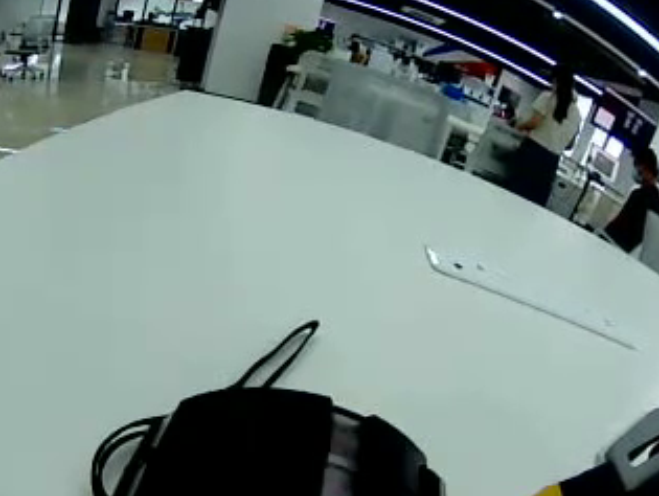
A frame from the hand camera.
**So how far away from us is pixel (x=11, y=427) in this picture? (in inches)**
Roughly 5.3 inches.

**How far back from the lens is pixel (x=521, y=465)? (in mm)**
Pixel (x=521, y=465) sits about 209 millimeters away.

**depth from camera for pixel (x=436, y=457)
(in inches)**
Close to 7.8 inches.

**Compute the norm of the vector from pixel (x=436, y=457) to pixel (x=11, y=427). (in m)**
Roughly 0.198 meters in a straight line.

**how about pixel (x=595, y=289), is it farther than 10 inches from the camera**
yes

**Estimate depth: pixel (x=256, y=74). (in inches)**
204.9 inches, roughly.

